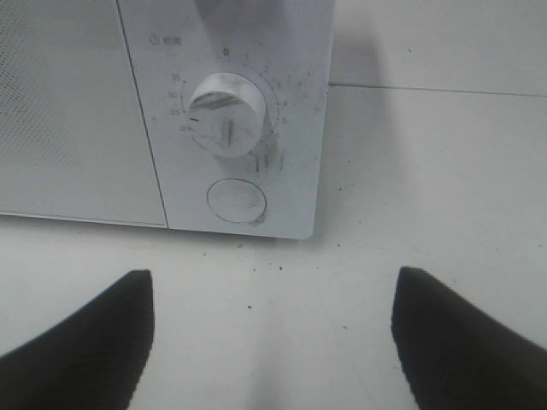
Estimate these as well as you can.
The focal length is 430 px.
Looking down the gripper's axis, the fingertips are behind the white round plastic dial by 93 millimeters.
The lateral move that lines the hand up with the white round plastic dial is 19 millimeters left.
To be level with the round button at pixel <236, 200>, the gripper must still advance 133 millimeters.
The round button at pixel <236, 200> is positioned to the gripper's left.
